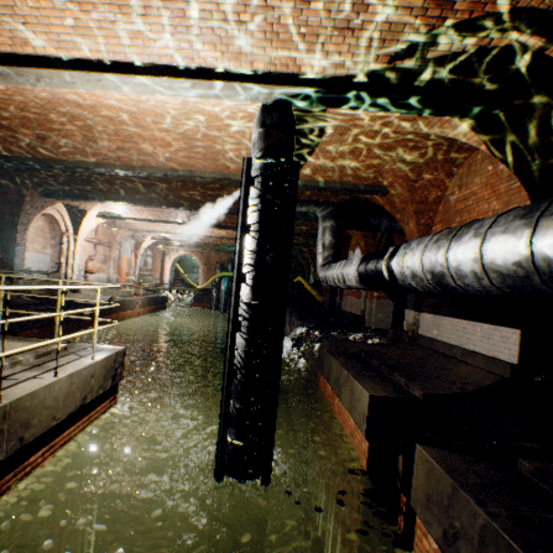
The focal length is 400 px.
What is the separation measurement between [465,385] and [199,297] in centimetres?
3262

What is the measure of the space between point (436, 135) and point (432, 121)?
1023 mm

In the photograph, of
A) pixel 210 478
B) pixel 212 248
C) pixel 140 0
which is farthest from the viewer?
pixel 212 248

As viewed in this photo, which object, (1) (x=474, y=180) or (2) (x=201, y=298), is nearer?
(1) (x=474, y=180)

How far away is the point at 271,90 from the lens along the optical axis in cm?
560

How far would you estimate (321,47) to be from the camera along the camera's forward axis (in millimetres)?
5000

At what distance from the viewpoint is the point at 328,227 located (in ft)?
36.6

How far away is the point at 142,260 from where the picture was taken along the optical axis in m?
39.8

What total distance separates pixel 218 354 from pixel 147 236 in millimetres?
12114

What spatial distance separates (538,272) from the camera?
2318 millimetres

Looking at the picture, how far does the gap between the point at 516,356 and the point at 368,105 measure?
15.0ft

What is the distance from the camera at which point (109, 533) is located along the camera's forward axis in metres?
9.18

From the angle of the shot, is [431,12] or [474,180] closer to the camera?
[431,12]

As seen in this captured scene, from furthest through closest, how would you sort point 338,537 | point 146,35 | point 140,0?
1. point 338,537
2. point 146,35
3. point 140,0

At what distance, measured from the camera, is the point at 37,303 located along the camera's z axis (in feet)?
48.3

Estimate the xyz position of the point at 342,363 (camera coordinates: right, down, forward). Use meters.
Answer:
(1.45, 1.97, 9.01)

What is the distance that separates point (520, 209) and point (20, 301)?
1621cm

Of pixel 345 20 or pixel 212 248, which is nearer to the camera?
pixel 345 20

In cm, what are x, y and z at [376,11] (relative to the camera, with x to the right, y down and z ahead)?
(107, -287, 450)

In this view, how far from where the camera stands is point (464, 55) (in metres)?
5.03

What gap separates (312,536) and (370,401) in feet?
17.1

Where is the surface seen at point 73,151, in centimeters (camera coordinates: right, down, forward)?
(-520, -318, 982)

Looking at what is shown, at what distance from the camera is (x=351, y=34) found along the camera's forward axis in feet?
15.7
